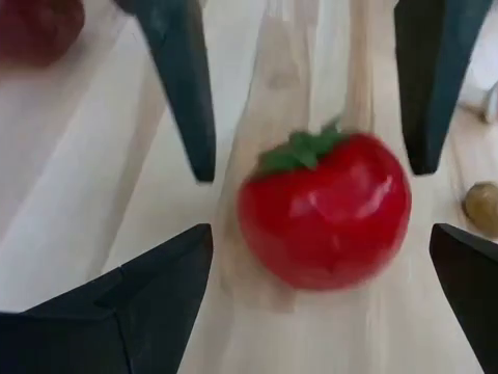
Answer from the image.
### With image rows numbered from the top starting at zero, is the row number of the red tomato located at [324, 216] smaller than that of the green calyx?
no

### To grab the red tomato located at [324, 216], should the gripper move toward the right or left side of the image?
right

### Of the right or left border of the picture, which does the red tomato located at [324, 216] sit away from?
left

